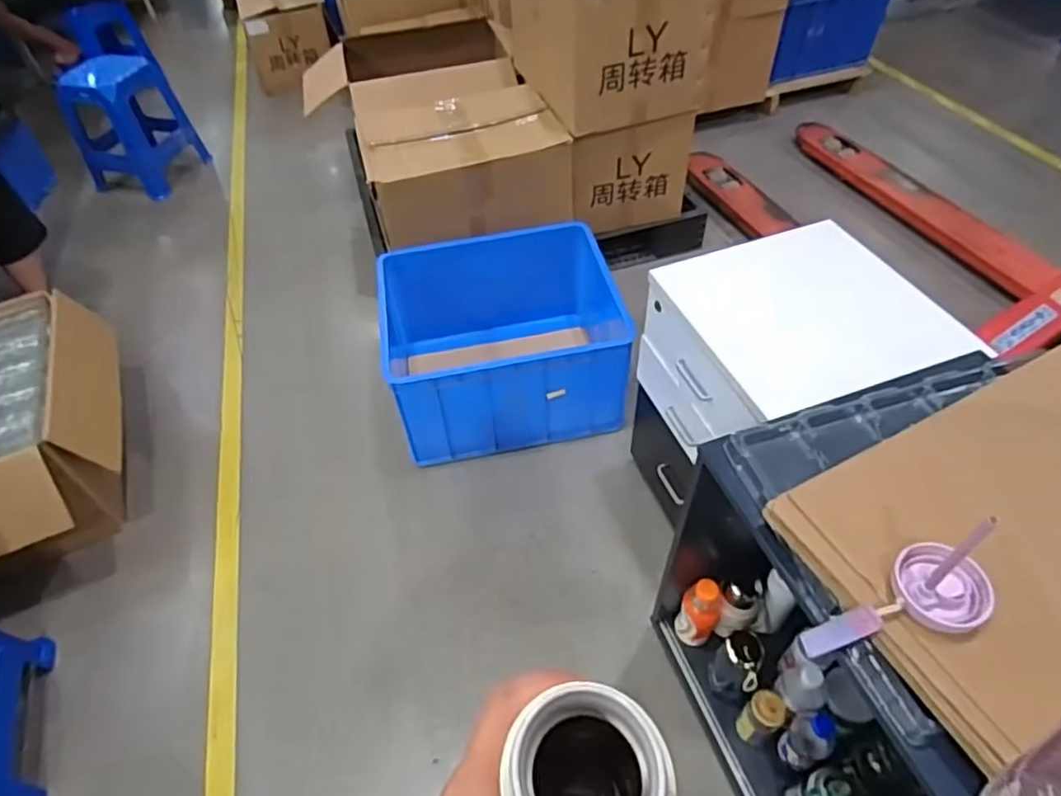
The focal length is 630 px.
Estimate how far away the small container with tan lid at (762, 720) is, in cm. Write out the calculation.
Edge pixels: (778, 694), (744, 741)
Real size ~ 10.1 cm
Apparent size = sqrt((778 - 744)**2 + (741 - 694)**2) = 58 px
Depth = focal length * real size / apparent size = 630 * 10.1 / 58 = 109.7 cm
